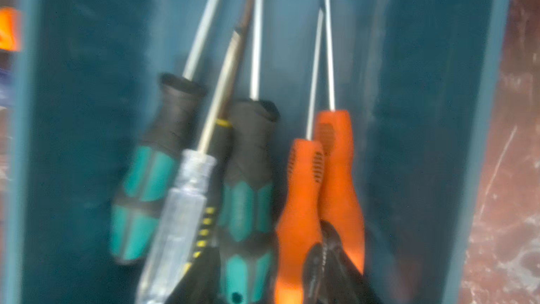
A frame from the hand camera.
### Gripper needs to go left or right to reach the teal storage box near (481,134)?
right

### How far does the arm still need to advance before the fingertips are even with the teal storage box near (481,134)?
approximately 0.013 meters

